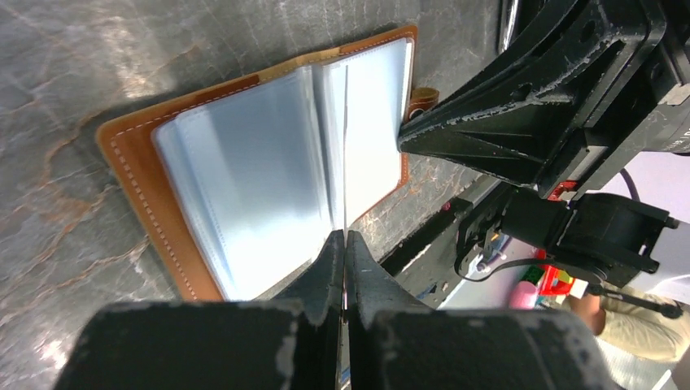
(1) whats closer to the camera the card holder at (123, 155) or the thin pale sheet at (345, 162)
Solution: The card holder
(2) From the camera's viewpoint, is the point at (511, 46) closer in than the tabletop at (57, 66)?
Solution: No
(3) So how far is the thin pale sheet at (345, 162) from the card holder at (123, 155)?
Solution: 10.5 centimetres
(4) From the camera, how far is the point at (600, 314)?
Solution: 136.5 centimetres
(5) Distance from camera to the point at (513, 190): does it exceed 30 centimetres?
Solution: Yes
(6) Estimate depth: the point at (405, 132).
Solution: 20.8 centimetres
